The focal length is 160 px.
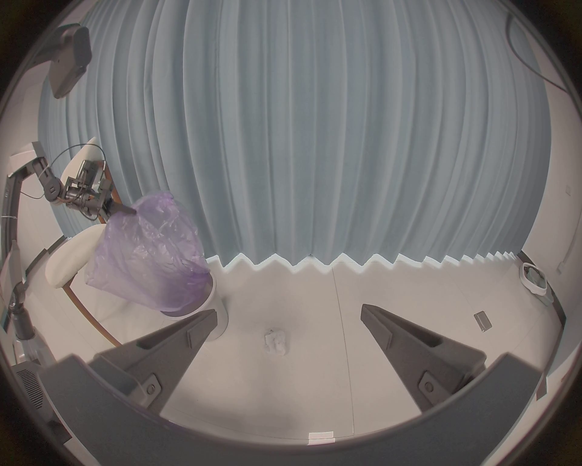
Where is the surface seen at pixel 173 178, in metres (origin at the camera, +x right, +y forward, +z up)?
(-0.553, 0.612, 0.263)

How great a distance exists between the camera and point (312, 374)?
40.0cm

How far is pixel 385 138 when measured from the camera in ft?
1.515

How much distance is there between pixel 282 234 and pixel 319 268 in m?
0.261

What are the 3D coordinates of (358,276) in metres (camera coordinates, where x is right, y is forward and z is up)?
(0.341, 0.729, -0.213)

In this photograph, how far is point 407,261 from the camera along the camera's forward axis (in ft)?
2.552

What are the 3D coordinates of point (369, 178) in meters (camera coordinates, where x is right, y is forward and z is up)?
(0.322, 0.570, 0.222)

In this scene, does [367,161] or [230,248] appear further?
[230,248]

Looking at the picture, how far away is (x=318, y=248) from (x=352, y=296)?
0.976 ft

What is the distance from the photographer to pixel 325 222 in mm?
701

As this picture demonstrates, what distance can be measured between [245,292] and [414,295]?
0.810m

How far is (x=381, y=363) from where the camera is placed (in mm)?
396

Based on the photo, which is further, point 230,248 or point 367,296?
point 230,248

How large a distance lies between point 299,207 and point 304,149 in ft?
0.774

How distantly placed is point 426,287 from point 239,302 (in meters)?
0.926

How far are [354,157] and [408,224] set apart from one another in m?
0.433

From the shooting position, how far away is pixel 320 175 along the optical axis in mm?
604

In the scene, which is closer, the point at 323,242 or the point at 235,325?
the point at 235,325

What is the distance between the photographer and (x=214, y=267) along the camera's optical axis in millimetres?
833

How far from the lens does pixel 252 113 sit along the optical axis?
48.7cm

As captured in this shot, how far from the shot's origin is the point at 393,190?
560mm
